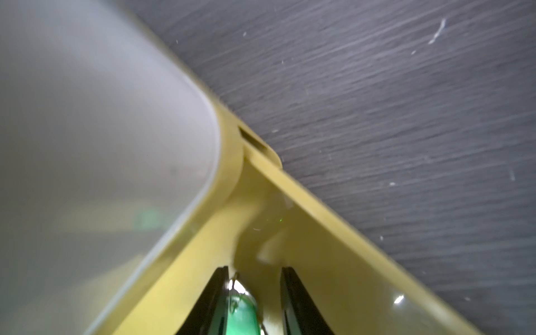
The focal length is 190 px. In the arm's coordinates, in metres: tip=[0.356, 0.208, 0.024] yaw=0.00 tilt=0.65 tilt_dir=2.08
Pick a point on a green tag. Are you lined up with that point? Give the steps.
Green tag: pixel (242, 316)
Spot straight below the gripper: (263, 271)
Error right in the picture ≈ -0.009 m
Error up in the picture ≈ -0.020 m
Picture right, in the arm's axes = (cos(yaw), sin(yaw)) = (cos(0.00), sin(0.00)) = (1.000, 0.000)
Picture up, in the arm's axes = (-sin(yaw), cos(yaw)) = (0.000, 1.000)
Move = error right × picture right + error up × picture up = -0.009 × (1.000, 0.000) + (-0.020) × (0.000, 1.000) = (-0.009, -0.020) m
Goal = tip + move = (0.356, 0.208) + (-0.009, -0.020) = (0.347, 0.188) m
Distance to move = √((-0.009)² + (-0.020)²) = 0.022 m
Lined up (within 0.02 m)? 0.022 ≥ 0.02, so no
